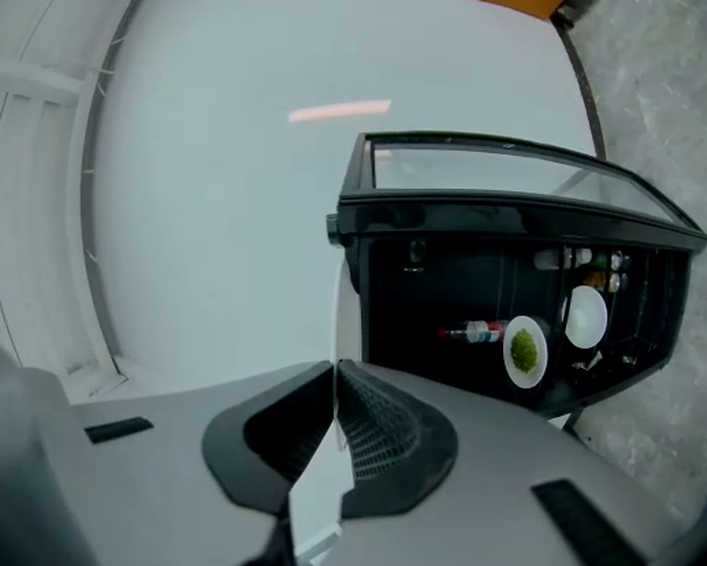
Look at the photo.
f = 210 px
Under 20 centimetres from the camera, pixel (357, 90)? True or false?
False.
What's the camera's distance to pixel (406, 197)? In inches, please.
The camera is 7.8 inches from pixel (406, 197).
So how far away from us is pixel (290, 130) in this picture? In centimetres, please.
It's 53.6 centimetres away.
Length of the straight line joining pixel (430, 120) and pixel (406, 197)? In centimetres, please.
Roughly 52.2 centimetres.
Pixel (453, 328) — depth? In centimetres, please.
That's 56.4 centimetres.
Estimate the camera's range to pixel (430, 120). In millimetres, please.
The camera is 493 millimetres from pixel (430, 120).
